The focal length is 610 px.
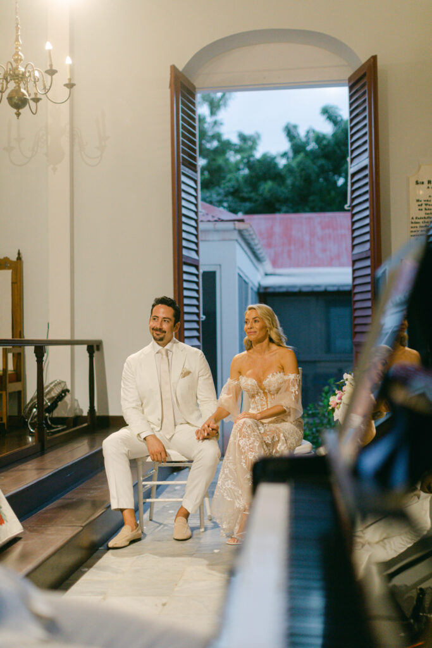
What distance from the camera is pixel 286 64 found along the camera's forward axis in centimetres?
524

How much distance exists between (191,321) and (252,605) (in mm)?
4571

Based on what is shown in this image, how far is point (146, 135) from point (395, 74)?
2.06 meters

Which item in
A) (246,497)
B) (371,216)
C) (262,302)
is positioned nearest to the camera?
(246,497)

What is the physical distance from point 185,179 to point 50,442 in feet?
7.68

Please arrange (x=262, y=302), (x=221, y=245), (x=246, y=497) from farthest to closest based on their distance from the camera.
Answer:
(x=262, y=302), (x=221, y=245), (x=246, y=497)

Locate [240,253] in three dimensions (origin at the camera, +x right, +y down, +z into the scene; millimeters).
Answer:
(288, -845, 7312)

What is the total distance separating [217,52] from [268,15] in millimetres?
532

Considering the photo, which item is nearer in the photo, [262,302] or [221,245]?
[221,245]

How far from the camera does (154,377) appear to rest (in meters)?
3.65

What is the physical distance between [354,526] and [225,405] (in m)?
2.91

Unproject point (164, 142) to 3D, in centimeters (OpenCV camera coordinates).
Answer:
(-43, -151, 508)

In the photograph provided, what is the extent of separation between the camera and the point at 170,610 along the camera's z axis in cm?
235

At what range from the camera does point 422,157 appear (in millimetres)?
4836

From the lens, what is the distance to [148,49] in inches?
199

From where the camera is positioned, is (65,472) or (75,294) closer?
(65,472)

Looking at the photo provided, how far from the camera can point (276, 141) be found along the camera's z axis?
18.7 m

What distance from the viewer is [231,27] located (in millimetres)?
4996

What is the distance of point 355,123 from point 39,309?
120 inches

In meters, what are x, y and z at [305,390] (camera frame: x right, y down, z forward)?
(1.47, 1.09, 9.98)

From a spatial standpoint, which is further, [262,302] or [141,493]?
[262,302]

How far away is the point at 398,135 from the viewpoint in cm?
486

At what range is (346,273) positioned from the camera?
10.4 m
